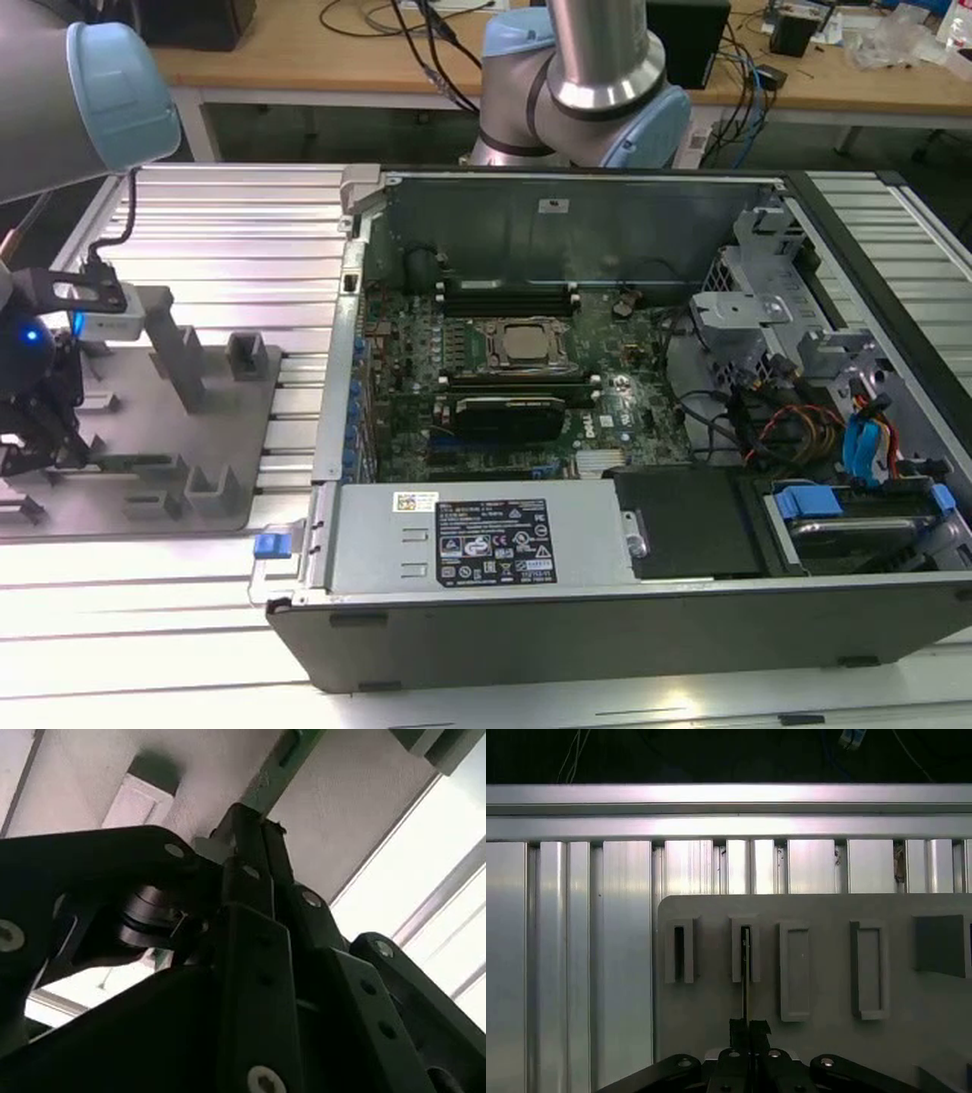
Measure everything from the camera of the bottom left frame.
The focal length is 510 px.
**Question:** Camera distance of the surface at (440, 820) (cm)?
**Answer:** 18.9 cm

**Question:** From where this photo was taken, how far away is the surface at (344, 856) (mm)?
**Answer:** 192 mm

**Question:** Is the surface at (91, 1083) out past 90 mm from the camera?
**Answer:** no

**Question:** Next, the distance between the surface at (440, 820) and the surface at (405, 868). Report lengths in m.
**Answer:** 0.023 m

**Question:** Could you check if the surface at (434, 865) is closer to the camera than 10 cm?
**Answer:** no

